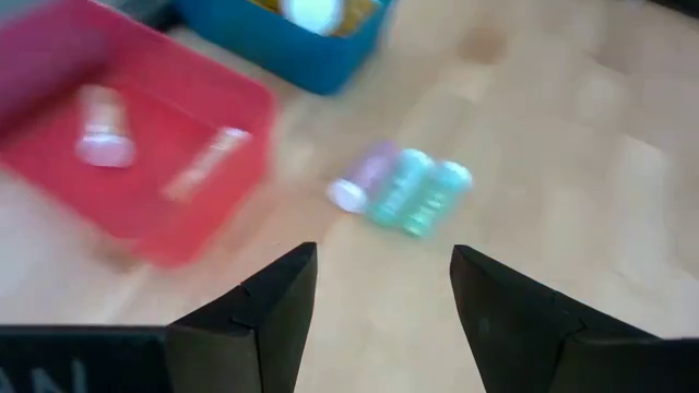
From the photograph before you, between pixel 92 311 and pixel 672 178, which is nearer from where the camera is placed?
pixel 92 311

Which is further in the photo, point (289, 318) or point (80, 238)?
point (80, 238)

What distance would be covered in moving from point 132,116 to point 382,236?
0.744 feet

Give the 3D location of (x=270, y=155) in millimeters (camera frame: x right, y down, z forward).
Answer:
(-66, -36, 285)

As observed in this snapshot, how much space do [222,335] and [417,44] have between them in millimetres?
398

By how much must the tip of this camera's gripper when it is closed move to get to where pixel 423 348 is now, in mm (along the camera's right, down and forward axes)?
(35, 76, 117)

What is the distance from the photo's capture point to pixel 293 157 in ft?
0.949

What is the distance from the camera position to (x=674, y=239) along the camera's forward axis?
0.967 feet

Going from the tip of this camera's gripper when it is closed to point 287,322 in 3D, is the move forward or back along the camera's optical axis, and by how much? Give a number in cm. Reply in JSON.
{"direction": "back", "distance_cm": 3.5}

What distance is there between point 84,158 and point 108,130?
0.034 m

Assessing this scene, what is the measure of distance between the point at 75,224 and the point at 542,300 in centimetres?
28.3

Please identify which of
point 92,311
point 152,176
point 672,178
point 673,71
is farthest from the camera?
point 673,71

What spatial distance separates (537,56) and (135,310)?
45.9 centimetres

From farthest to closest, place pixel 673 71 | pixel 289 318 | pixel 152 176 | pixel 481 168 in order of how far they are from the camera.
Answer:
pixel 673 71
pixel 481 168
pixel 152 176
pixel 289 318

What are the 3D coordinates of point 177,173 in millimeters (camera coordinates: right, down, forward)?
(-133, -21, 268)

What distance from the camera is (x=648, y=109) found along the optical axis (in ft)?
1.246

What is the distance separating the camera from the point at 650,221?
0.302m

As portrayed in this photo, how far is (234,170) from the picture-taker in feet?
0.707

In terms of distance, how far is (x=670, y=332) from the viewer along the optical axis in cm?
25.3

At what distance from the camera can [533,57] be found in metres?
0.402

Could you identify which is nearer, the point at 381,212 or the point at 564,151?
the point at 381,212

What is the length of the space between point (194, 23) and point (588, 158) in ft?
1.299

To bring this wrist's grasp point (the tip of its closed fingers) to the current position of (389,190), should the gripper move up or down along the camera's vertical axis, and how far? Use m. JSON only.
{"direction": "up", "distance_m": 0.027}

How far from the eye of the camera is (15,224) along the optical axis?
233 millimetres

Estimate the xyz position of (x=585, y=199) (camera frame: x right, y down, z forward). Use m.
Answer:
(0.203, -0.001, 0.306)

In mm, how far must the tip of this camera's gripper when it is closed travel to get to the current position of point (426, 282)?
151

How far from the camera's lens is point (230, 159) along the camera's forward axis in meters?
0.204
